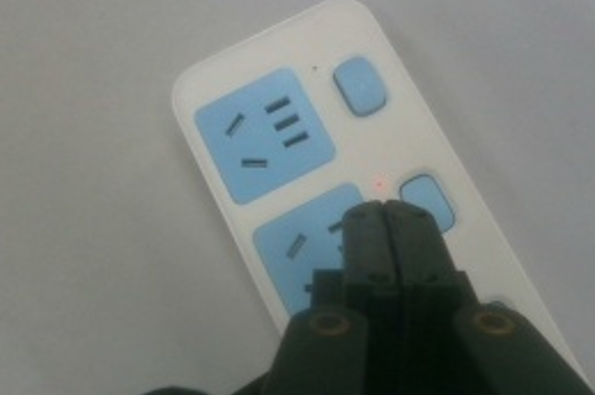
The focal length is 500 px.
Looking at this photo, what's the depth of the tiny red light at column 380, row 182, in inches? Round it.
Around 6 inches.

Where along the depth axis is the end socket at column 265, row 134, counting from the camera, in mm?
Around 153 millimetres.

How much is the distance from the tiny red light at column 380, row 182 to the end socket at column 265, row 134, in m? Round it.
Around 0.04 metres.

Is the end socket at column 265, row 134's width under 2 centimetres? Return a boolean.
False

